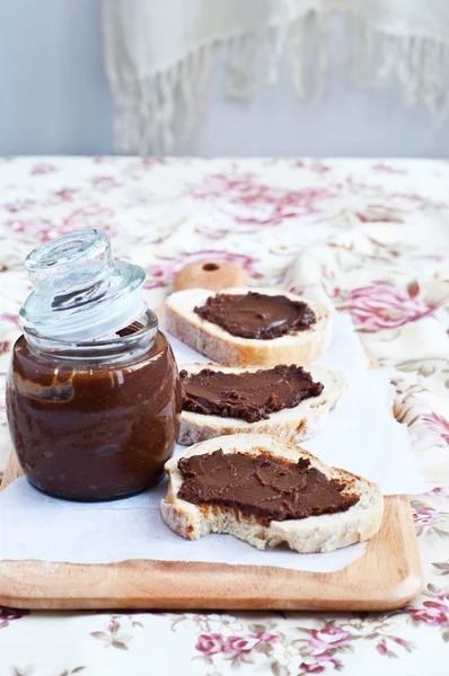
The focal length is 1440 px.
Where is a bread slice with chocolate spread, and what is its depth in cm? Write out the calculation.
Position in the image: (269, 495)
Edges: (169, 481), (381, 513)
Size in the image = sqrt((381 - 169)^2 + (513 - 481)^2) = 214 px
True size ≈ 10.1 cm
Distance = focal length * true size / size in the image = 1440 * 10.1 / 214 = 68.0 cm
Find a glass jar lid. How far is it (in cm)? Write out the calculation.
Position in the image: (81, 288)
Edges: (34, 286), (141, 291)
Size in the image = sqrt((141 - 34)^2 + (291 - 286)^2) = 107 px
True size ≈ 5.1 cm
Distance = focal length * true size / size in the image = 1440 * 5.1 / 107 = 68.6 cm
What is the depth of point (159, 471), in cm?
70.9
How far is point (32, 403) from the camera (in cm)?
67.9
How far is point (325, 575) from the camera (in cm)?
64.3
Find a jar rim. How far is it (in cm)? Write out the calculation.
Position in the image: (96, 344)
Edges: (32, 347), (156, 332)
Size in the image = sqrt((156 - 32)^2 + (347 - 332)^2) = 125 px
True size ≈ 5.9 cm
Distance = focal length * true size / size in the image = 1440 * 5.9 / 125 = 68.0 cm
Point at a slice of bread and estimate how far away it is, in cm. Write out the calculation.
Position in the image: (275, 531)
Edges: (167, 492), (381, 517)
Size in the image = sqrt((381 - 167)^2 + (517 - 492)^2) = 215 px
True size ≈ 10.0 cm
Distance = focal length * true size / size in the image = 1440 * 10.0 / 215 = 67.0 cm
